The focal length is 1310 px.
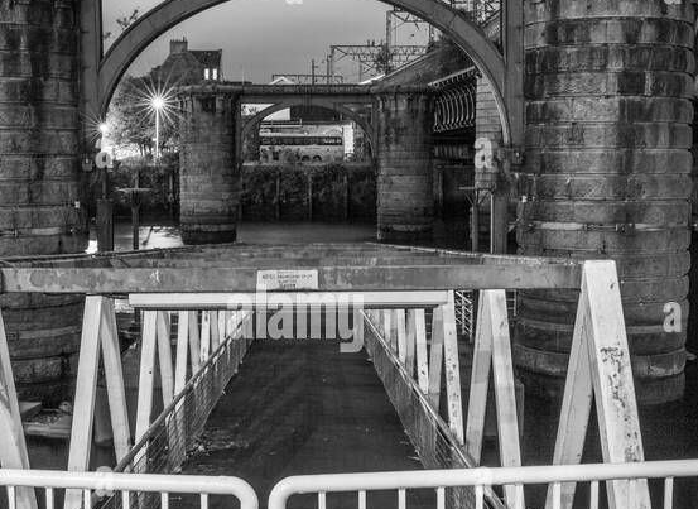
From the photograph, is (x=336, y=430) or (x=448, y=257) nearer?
(x=448, y=257)

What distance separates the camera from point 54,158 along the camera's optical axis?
19.5 m

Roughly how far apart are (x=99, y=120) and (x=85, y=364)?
11.2 meters

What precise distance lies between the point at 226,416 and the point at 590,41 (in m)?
7.35

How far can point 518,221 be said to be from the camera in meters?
19.8

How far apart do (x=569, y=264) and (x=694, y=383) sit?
1718cm

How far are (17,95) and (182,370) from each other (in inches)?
233

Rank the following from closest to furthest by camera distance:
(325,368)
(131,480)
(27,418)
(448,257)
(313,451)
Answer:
(131,480), (448,257), (313,451), (27,418), (325,368)

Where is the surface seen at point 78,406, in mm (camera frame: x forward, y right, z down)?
(8928, -1861, 1040)

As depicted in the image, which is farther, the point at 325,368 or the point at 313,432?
the point at 325,368

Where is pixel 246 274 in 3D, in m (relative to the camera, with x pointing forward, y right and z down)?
(6.94, -0.54, 0.11)

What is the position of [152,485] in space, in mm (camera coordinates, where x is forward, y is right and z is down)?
(4249, -648, 758)

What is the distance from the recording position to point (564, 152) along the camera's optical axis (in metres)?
19.1

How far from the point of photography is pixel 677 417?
19.5 meters

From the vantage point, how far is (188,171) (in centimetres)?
6609

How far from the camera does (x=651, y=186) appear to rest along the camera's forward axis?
19.0 m

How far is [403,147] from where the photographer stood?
70.1 m

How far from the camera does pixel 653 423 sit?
18909mm

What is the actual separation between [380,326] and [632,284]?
5.14 meters

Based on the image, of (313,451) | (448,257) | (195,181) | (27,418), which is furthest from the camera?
(195,181)

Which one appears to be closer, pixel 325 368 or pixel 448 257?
pixel 448 257

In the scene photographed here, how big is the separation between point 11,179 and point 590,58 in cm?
846

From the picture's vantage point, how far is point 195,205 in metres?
65.6
